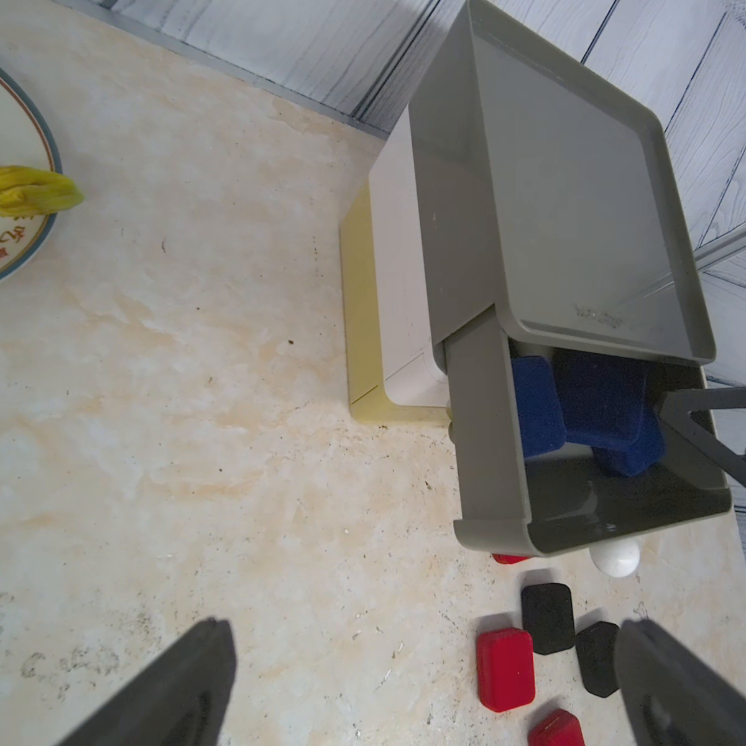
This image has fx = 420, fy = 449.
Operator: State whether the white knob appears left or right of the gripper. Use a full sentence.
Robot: To grasp the white knob, the jaws have to slide right.
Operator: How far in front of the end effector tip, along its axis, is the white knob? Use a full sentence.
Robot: In the gripper's forward direction, the gap from the tips to the white knob measures 11.8 cm.
